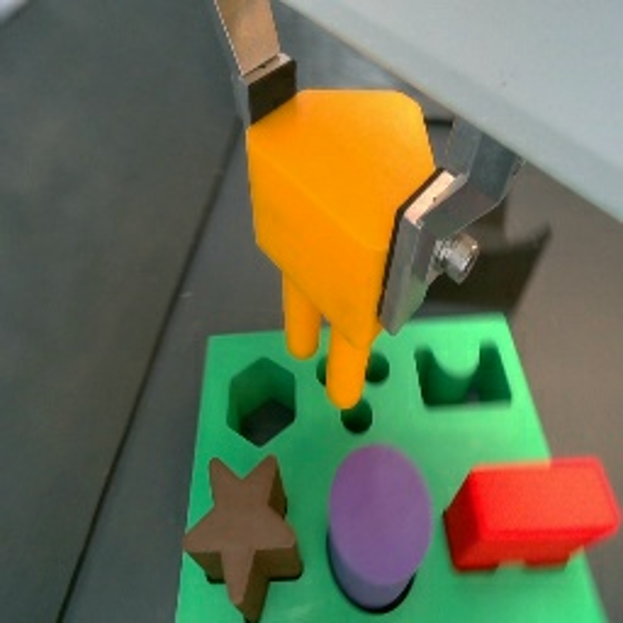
Operator: Next: the spot at pixel (x=517, y=573) or the red block near (x=529, y=514), which is closer to the camera?
Robot: The red block near (x=529, y=514).
Operator: Next: the brown star near (x=239, y=524) or the spot at pixel (x=380, y=232), which is closer to the camera?
Robot: The spot at pixel (x=380, y=232).
Operator: Next: the spot at pixel (x=354, y=259) or the purple cylinder near (x=375, y=524), which is closer to the camera?
Robot: The spot at pixel (x=354, y=259).
Operator: Next: the spot at pixel (x=118, y=103) or the spot at pixel (x=354, y=595), which is closer to the camera?
Robot: The spot at pixel (x=354, y=595).
Operator: Next: the spot at pixel (x=448, y=582) or the spot at pixel (x=208, y=49), which is closer to the camera?
Robot: The spot at pixel (x=448, y=582).
